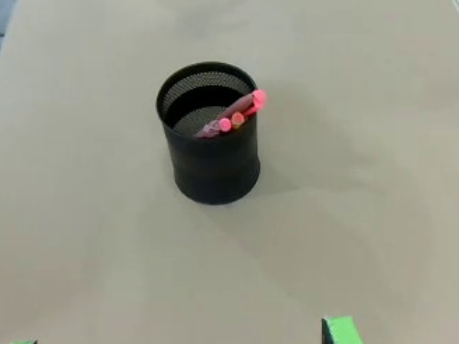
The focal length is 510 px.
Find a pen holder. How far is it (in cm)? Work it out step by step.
Location: (217, 169)
Endpoints: (204, 63), (212, 203)
Size in the image = √((212 - 204)² + (203 - 63)²) = 140 px
Real size ≈ 12.3 cm
Depth = focal length × real size / size in the image = 510 × 12.3 / 140 = 44.8 cm
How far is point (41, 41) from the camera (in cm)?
62.3
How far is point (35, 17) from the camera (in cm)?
65.3
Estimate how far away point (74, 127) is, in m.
0.537
